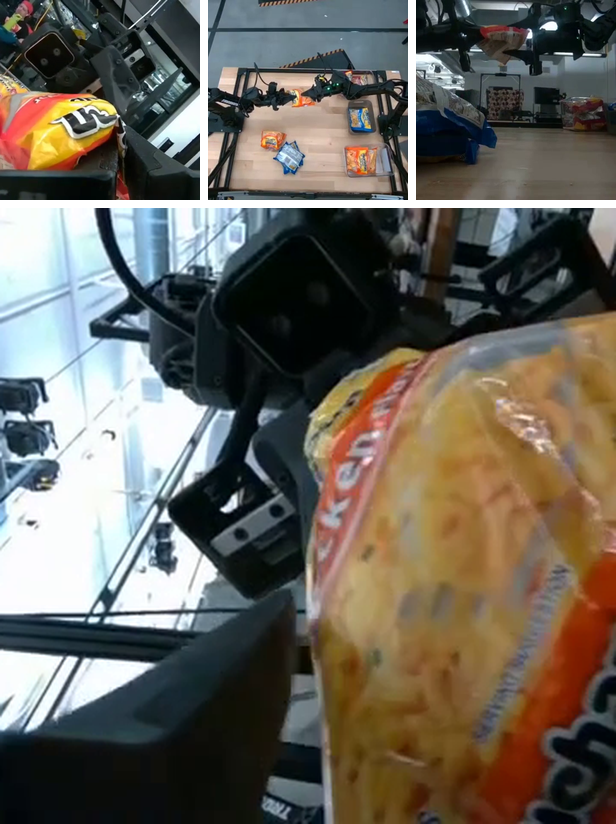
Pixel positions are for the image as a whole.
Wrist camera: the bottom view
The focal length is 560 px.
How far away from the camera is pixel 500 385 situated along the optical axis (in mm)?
88

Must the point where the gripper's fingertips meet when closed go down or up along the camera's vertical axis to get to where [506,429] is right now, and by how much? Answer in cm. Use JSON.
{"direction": "up", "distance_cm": 3.3}

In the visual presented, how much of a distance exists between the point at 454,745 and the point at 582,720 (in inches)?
0.72

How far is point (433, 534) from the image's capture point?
86 millimetres

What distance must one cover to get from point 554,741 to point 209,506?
0.19 meters

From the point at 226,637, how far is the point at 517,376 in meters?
0.06

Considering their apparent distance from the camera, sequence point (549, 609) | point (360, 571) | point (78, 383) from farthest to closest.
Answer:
point (78, 383) > point (360, 571) > point (549, 609)

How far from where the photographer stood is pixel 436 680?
0.262 ft

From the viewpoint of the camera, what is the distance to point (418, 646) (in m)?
0.08

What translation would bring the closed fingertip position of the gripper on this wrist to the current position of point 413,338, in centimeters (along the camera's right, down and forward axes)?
(0.9, -7.8, 7.5)

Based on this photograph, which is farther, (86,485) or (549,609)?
(86,485)

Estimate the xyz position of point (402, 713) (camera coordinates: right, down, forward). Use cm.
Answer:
(1.4, 3.0, 8.2)

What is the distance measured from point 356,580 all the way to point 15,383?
393.6 cm

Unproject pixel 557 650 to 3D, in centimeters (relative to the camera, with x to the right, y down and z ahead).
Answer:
(3.3, 1.8, 7.0)

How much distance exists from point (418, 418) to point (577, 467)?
0.104 feet

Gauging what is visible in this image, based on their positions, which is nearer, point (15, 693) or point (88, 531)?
point (15, 693)

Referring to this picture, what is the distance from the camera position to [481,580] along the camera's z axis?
79 mm

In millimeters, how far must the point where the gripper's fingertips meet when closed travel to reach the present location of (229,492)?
152

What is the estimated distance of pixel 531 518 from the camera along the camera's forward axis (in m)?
0.08

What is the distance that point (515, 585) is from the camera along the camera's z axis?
76mm

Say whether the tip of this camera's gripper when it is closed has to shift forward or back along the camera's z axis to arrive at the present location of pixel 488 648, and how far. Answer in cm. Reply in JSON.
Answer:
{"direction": "back", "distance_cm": 3.0}

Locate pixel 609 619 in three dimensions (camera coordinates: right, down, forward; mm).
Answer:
(39, 13, 67)

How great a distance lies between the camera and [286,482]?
0.21 metres

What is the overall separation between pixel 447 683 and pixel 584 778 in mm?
22

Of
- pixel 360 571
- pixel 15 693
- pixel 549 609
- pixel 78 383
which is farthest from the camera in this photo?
pixel 78 383

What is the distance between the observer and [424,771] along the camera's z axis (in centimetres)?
7.9

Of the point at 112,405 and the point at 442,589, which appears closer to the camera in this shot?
the point at 442,589
